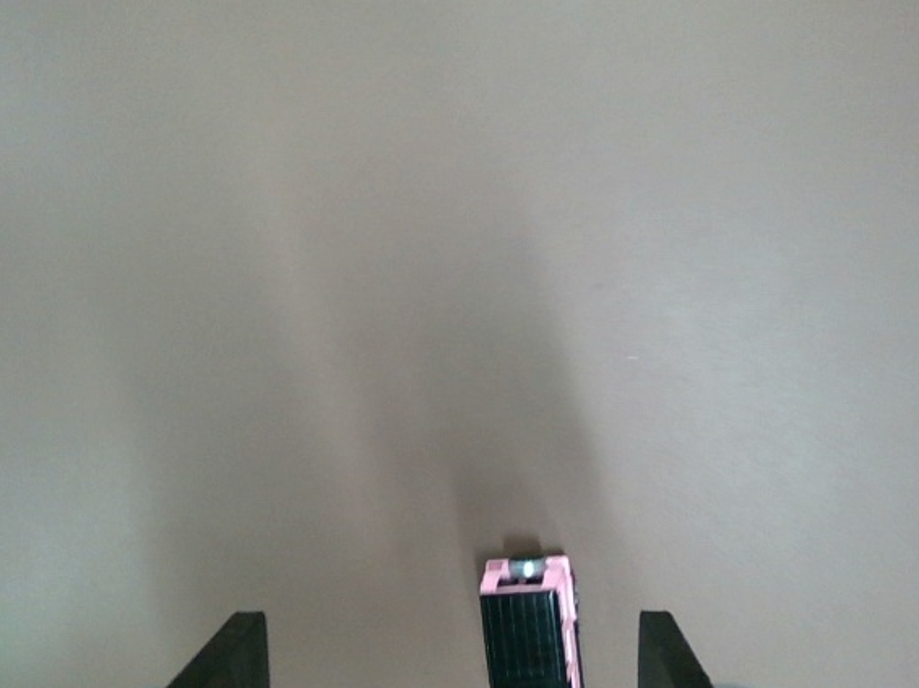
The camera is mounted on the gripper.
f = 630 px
- Robot self-check: advance 21 centimeters in gripper direction; still short of the pink jeep toy?
= No
- Say whether the arm needs to shift left or right to align with the pink jeep toy.
= right
